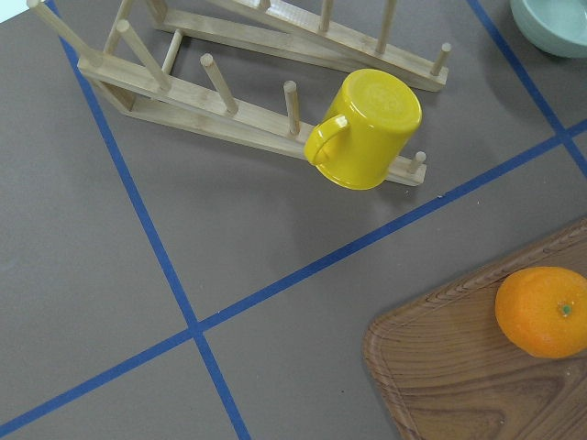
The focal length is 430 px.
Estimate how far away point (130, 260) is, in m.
0.41
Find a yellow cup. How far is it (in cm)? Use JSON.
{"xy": [373, 115], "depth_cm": 30.7}
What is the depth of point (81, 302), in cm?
40.9
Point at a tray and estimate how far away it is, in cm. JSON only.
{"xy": [453, 380], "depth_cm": 37.1}
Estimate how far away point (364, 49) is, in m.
0.40
